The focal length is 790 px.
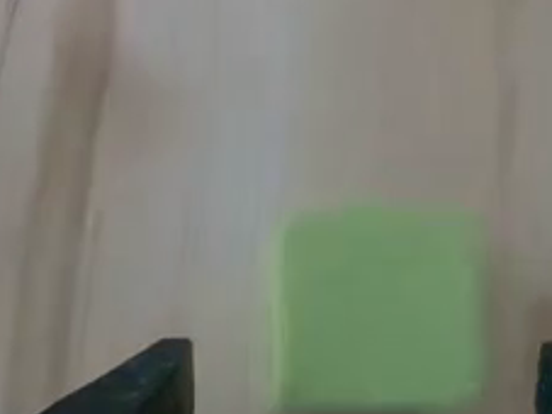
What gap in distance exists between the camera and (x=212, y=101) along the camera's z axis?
15.6 cm

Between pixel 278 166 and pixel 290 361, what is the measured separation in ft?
0.14

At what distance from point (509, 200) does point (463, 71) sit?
2.8cm

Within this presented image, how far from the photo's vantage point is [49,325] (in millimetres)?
142

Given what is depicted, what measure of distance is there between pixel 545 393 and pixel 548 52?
0.283 feet

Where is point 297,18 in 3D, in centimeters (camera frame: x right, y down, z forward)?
(0.5, -3.8, 16.2)

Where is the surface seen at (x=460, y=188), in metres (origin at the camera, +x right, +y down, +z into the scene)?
(0.037, -0.003, 0.154)

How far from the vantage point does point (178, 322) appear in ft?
0.47

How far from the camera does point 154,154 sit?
15.2 cm

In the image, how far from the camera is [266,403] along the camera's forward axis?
5.54 inches

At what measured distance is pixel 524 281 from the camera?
0.493 feet

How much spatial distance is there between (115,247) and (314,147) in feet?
0.14

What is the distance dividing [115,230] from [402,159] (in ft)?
0.19

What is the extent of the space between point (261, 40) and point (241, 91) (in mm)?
12

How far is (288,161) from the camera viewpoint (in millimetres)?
153

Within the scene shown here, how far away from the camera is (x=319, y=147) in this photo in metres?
0.15

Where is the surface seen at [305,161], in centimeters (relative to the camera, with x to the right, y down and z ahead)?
(0.6, -0.9, 15.3)

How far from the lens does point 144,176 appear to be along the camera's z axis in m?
0.15
